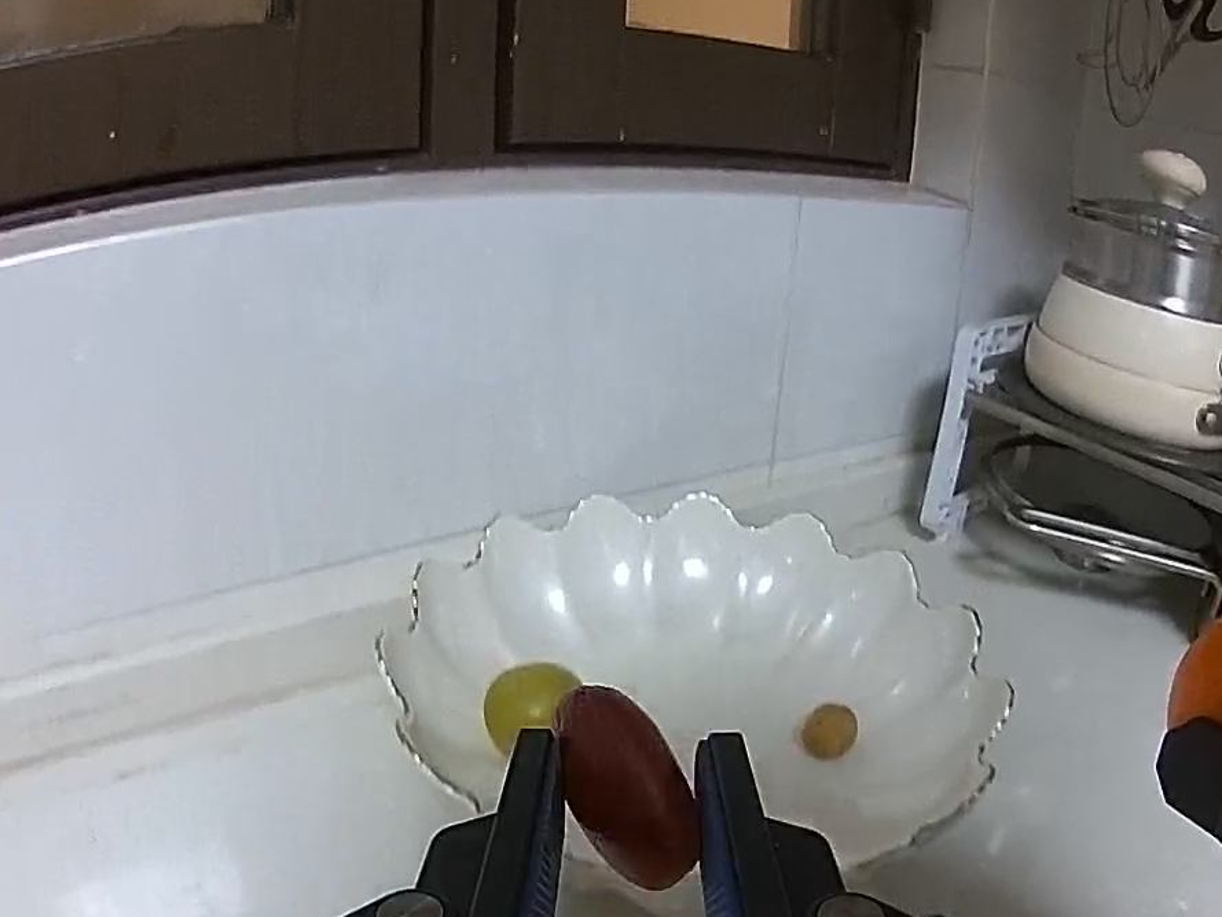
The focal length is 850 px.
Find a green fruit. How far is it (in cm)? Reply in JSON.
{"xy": [518, 701], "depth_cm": 36.8}
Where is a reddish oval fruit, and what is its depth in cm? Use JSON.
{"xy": [626, 788], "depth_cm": 11.7}
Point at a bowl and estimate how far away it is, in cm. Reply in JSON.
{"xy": [725, 622], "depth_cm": 48.3}
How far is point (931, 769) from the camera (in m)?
0.355
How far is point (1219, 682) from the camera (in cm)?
13.6
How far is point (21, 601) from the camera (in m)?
0.339
